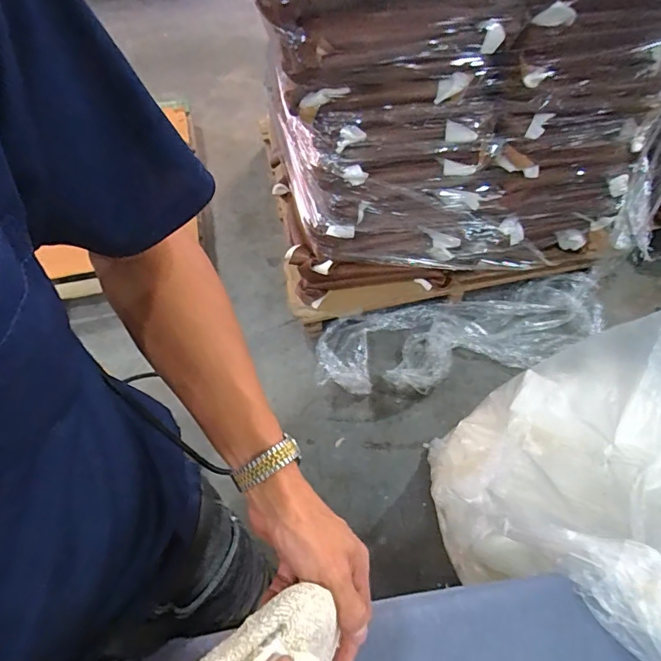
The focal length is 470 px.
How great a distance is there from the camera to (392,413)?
134.5cm

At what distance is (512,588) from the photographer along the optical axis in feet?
1.556

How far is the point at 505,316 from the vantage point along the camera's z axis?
1524 mm

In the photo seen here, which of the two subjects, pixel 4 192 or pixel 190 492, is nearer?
pixel 4 192

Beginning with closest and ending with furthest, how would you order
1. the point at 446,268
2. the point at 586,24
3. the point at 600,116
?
the point at 586,24, the point at 600,116, the point at 446,268

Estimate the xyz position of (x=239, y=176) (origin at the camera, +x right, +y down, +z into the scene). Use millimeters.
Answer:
(-401, -676, 2066)

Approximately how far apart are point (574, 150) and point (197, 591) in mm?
1266

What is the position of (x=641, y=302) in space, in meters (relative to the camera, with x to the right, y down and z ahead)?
(1.018, -0.091, 1.536)

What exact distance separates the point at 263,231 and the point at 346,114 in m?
0.831

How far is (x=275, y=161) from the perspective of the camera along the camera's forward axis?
5.578 feet

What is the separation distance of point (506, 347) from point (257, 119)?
1.431 m

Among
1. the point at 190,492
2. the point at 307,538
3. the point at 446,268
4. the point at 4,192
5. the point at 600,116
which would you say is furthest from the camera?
the point at 446,268

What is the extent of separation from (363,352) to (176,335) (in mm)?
1060

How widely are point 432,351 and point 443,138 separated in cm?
60.9

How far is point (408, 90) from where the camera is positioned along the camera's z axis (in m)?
1.019

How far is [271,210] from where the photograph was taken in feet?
6.323

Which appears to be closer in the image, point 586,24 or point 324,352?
point 586,24

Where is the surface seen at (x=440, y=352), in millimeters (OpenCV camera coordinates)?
(332, 67, 1416)

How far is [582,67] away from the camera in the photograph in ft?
3.311

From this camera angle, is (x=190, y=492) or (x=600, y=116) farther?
(x=600, y=116)

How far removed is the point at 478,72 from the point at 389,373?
0.785m

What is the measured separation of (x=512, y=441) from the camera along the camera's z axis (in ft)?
2.956

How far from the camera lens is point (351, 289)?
4.733ft
